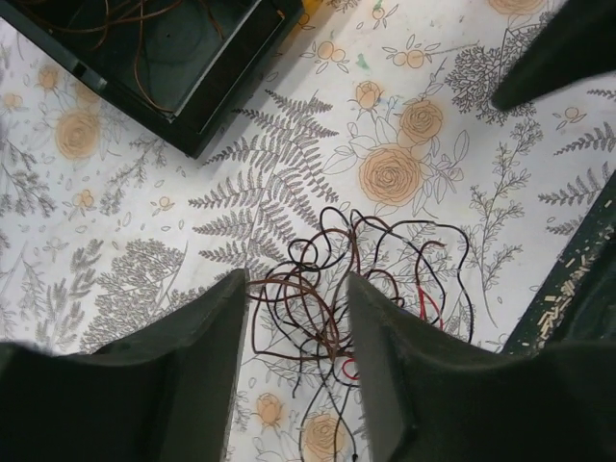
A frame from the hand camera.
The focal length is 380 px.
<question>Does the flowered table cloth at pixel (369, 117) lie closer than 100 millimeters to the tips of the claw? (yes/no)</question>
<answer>no</answer>
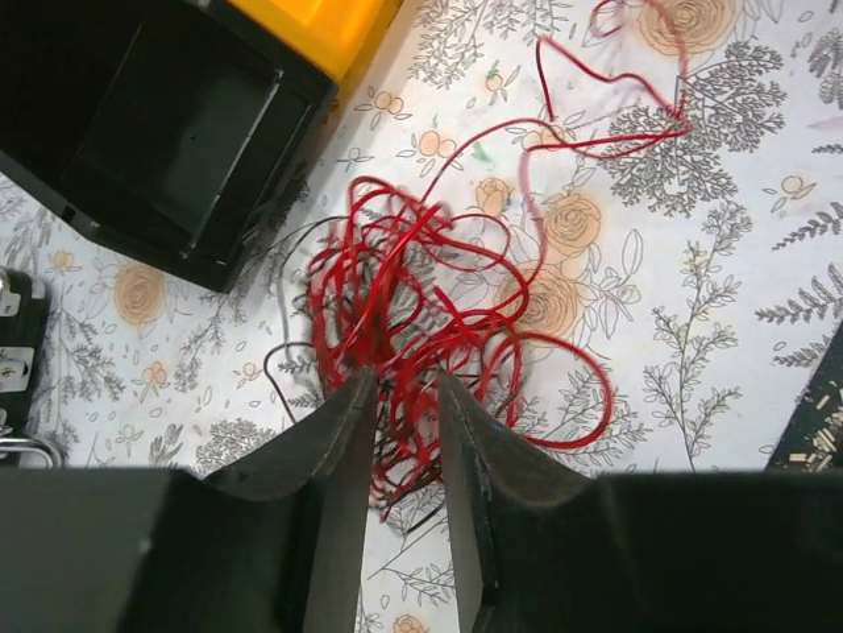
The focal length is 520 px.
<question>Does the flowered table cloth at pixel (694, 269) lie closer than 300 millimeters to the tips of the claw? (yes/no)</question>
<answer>yes</answer>
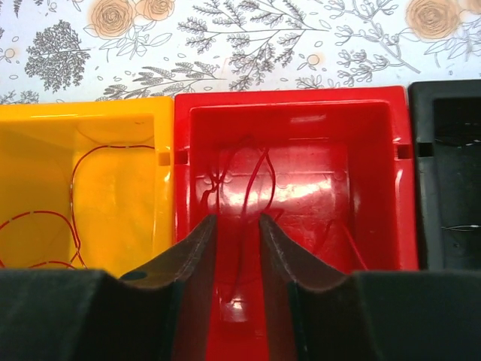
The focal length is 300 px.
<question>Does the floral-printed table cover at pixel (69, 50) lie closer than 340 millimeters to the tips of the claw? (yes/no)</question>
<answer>yes</answer>
